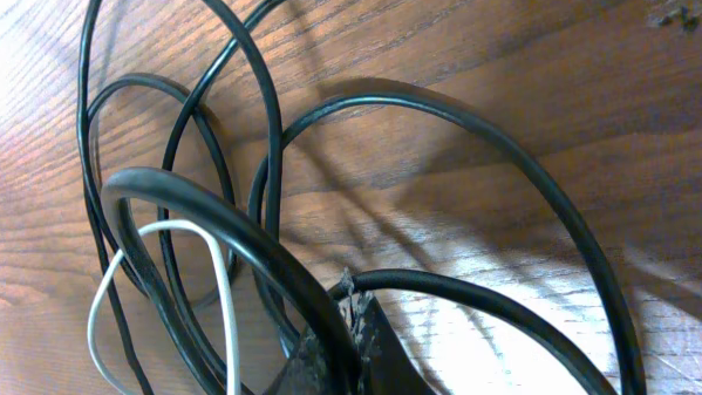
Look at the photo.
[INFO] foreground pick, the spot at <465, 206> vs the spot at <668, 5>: spot at <668, 5>
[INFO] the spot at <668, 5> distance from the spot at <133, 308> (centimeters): 27.5
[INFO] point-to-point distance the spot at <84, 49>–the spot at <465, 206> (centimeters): 22.3
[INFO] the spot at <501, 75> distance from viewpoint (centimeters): 10.9
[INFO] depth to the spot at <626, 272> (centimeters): 10.1
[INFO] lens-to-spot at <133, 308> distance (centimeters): 22.9
